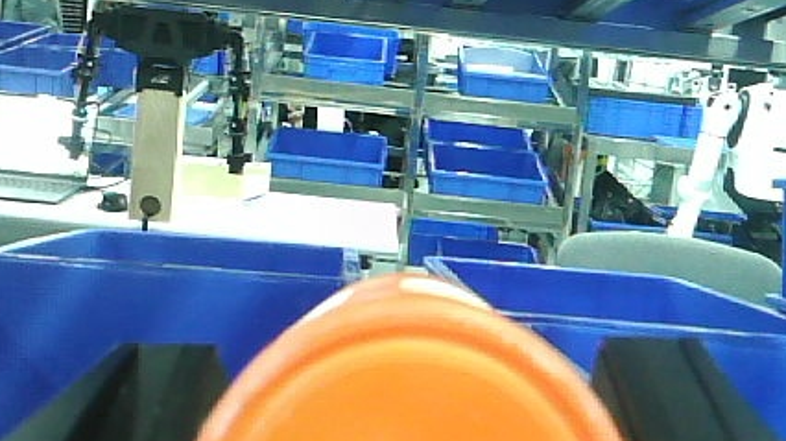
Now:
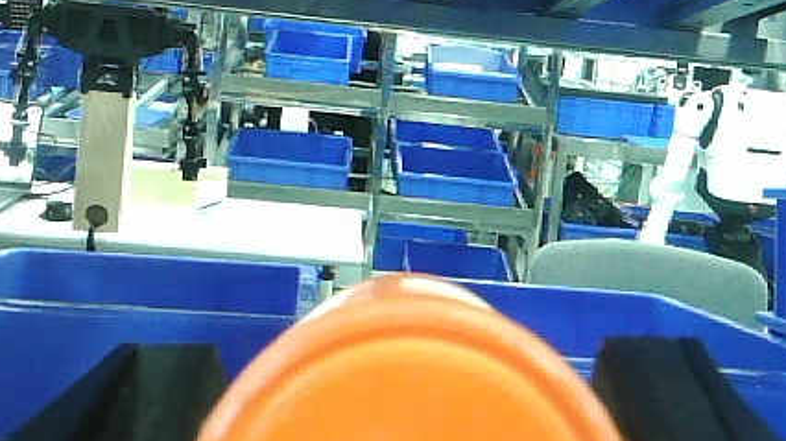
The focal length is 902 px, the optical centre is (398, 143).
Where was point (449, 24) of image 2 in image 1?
[478, 27]
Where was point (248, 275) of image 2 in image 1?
[296, 255]
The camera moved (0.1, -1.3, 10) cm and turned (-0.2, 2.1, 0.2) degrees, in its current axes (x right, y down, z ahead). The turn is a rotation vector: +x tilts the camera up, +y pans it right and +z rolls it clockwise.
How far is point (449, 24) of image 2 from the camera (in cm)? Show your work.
Match in image 1: (478, 27)
Lens distortion: small
Corrected for the turn = (478, 27) rotated by (0.2, -2.1, -0.2) degrees = (444, 24)
Shift in x = 444 − 449 = -5 px, too small to triangulate
Estimated depth ≈ 100.5 cm
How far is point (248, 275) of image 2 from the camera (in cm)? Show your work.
Match in image 1: (296, 255)
Lens distortion: small
Corrected for the turn = (296, 255) rotated by (0.2, -2.1, -0.2) degrees = (263, 253)
Shift in y = 253 − 275 = -22 px
Pixels from centre = 253 − 143 = 110 px
Depth = (focal length × move down − pixels from centre × move ahead) ÷ shift = (902 × (-1.3) − 110 × 10) ÷ (-22) = (-1172.6 − 1100) ÷ (-22) = -2272.6 ÷ (-22) = 103.3 cm
